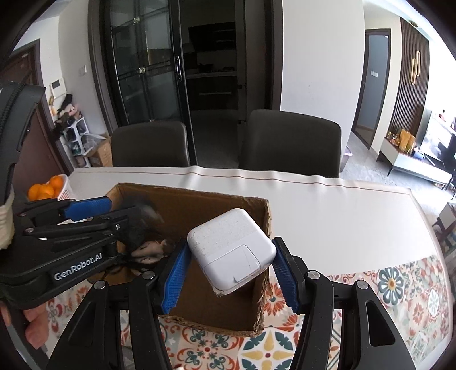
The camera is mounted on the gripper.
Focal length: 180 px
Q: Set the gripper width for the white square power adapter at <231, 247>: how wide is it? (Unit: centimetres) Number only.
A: 4.3
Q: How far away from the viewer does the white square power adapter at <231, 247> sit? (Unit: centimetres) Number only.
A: 9.8
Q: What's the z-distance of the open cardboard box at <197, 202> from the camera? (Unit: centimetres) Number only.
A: 22.3
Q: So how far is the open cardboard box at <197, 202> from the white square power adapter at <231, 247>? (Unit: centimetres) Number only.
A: 13.5
